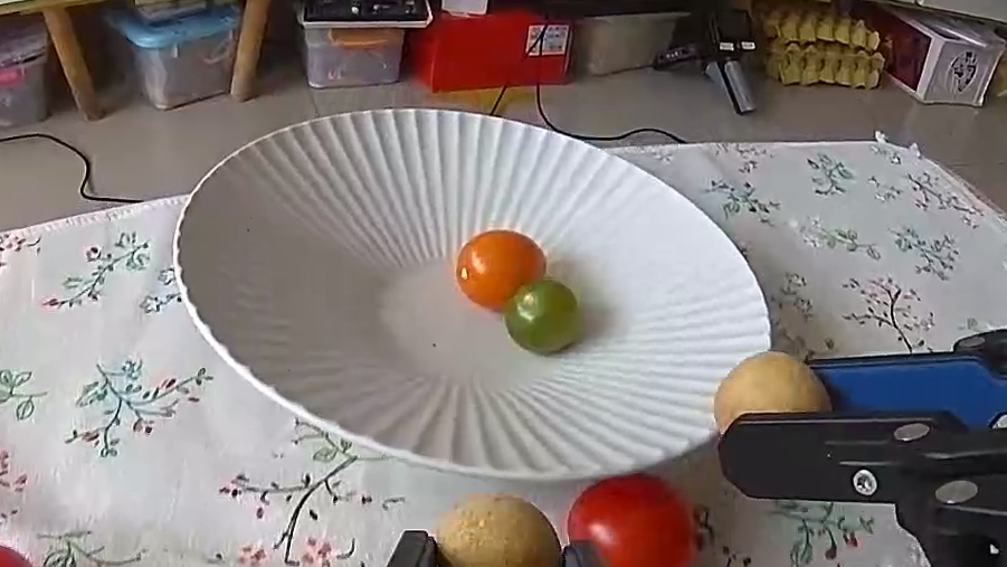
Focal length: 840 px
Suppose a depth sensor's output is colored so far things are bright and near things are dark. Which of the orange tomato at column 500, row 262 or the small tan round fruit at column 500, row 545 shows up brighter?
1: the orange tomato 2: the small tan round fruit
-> 1
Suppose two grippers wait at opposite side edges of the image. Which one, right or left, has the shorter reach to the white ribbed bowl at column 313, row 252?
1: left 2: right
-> 1
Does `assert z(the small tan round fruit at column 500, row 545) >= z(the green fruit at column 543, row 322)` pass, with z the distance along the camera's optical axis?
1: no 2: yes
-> 1
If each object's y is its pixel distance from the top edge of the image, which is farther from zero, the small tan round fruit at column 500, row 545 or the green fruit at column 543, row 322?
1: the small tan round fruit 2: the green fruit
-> 1
